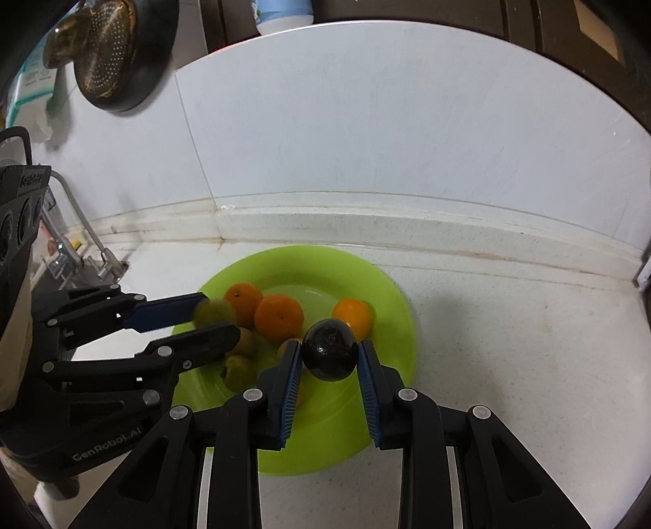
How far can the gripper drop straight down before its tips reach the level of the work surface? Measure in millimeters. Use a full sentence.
To bring its tips level with the work surface, the hand must descend 66 millimeters.
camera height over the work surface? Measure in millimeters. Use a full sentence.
The camera is 185 millimeters above the work surface.
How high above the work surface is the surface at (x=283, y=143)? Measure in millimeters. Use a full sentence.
Measured up from the work surface, the surface at (x=283, y=143) is at 119 millimeters.
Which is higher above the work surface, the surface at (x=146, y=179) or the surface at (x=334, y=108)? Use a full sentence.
Of the surface at (x=146, y=179) and the surface at (x=334, y=108), the surface at (x=334, y=108) is higher.
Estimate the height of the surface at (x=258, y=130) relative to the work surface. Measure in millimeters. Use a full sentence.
Relative to the work surface, the height of the surface at (x=258, y=130) is 137 millimeters.
